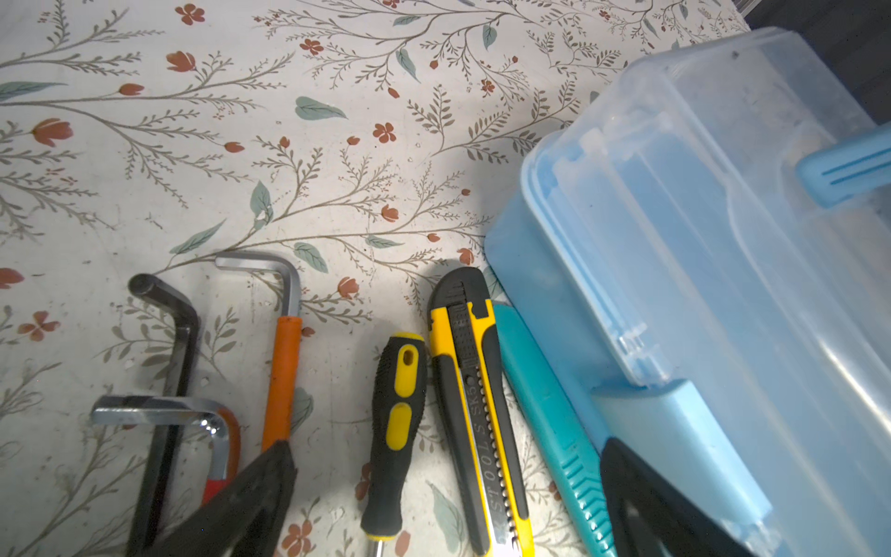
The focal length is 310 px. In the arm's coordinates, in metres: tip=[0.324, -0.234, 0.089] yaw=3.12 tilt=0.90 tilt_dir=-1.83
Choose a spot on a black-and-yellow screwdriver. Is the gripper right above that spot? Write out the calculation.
Black-and-yellow screwdriver: pixel (392, 434)
Spot straight below the gripper: (409, 445)
Error right in the image ≈ -0.008 m
Error up in the image ≈ 0.004 m
Image right, in the arm's axes = (cos(yaw), sin(yaw)) = (cos(3.12), sin(3.12)) = (-1.000, 0.022)
Image up, in the arm's axes = (-sin(yaw), cos(yaw)) = (-0.022, -1.000)
Move = error right × image right + error up × image up = -0.008 × (-1.000, 0.022) + 0.004 × (-0.022, -1.000) = (0.008, -0.004) m
Goal = tip + move = (0.324, -0.234) + (0.008, -0.004) = (0.332, -0.238) m
Distance to move = √(0.008² + (-0.004)²) = 0.009 m
Lined up (within 0.02 m)? 0.009 < 0.02, so yes
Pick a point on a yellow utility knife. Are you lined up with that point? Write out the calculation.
Yellow utility knife: pixel (474, 410)
Spot straight below the gripper: (409, 445)
Error right in the image ≈ 0.036 m
Error up in the image ≈ 0.014 m
Image right, in the arm's axes = (cos(yaw), sin(yaw)) = (cos(3.12), sin(3.12)) = (-1.000, 0.022)
Image up, in the arm's axes = (-sin(yaw), cos(yaw)) = (-0.022, -1.000)
Move = error right × image right + error up × image up = 0.036 × (-1.000, 0.022) + 0.014 × (-0.022, -1.000) = (-0.036, -0.013) m
Goal = tip + move = (0.324, -0.234) + (-0.036, -0.013) = (0.288, -0.247) m
Distance to move = √((-0.036)² + (-0.013)²) = 0.038 m
Lined up (within 0.02 m)? 0.038 ≥ 0.02, so no
